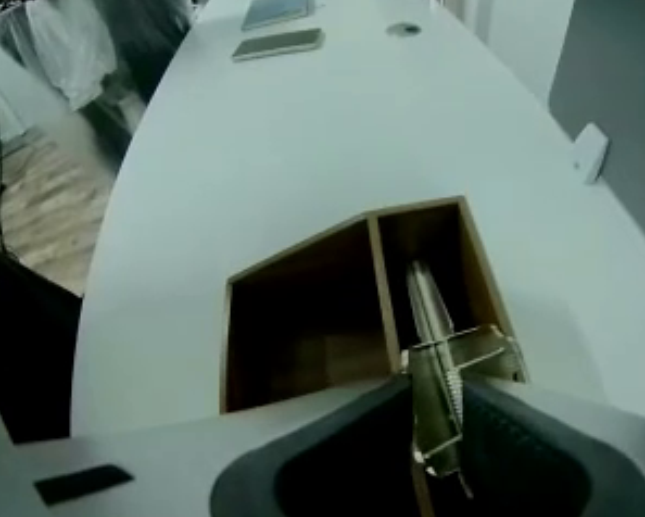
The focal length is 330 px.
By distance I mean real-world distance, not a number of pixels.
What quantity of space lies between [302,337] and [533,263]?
20.9 cm

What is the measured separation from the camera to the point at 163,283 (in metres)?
0.346

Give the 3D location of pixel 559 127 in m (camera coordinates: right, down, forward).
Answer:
(0.289, -0.164, 0.315)

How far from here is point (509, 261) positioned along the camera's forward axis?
0.258 m

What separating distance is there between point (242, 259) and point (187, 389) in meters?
0.127

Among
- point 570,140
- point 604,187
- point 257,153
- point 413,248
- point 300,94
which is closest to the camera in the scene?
point 413,248

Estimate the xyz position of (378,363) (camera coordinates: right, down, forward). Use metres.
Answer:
(0.040, 0.081, 0.247)

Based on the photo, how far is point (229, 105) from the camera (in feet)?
1.601

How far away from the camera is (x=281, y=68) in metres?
0.517

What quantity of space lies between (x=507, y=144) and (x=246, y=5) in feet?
2.667

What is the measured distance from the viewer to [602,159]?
9.39 inches

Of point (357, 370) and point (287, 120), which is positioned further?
point (287, 120)

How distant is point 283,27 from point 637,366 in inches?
31.71

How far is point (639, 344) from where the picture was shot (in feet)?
0.612

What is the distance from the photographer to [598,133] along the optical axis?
22.9cm

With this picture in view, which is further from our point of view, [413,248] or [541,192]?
[541,192]

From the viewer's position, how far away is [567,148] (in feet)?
0.970

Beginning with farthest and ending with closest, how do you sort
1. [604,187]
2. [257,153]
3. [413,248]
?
[257,153], [604,187], [413,248]

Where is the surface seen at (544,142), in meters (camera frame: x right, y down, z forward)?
(0.256, -0.137, 0.310)

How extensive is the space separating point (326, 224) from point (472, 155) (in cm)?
18.1

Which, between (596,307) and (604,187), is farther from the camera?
(604,187)

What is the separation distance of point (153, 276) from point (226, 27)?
0.645m

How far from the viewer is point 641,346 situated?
0.606ft
